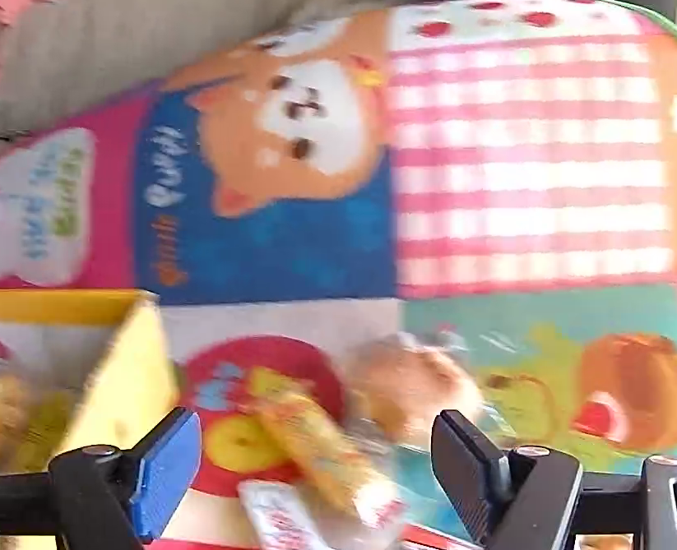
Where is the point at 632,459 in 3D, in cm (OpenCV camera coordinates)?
(16.1, 10.0, 29.9)

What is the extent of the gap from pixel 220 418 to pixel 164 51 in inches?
32.73

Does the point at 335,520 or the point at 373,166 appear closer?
the point at 335,520

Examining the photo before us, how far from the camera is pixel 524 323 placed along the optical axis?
0.387 meters

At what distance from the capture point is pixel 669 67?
1.281 feet

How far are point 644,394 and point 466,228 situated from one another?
0.527 feet

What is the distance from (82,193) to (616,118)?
0.403 metres

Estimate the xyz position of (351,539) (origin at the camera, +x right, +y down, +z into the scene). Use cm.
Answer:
(0.7, 12.7, 27.8)

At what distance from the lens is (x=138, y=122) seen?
0.464m

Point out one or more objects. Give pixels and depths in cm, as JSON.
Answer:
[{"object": "box", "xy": [133, 372], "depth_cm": 31.0}, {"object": "yellow snack packet", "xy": [318, 450], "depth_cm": 30.4}, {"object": "round bun", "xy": [409, 388], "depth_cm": 31.6}, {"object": "grey sofa", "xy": [108, 43], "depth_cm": 100.1}]

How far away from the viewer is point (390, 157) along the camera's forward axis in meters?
0.415

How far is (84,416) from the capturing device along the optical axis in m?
0.256

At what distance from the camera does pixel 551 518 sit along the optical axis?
7.4 centimetres

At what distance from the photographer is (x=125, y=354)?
30.1 centimetres

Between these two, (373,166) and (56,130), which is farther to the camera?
(56,130)

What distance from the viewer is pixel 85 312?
34.3 centimetres

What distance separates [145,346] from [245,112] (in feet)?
0.658

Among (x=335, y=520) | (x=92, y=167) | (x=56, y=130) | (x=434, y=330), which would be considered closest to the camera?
(x=335, y=520)
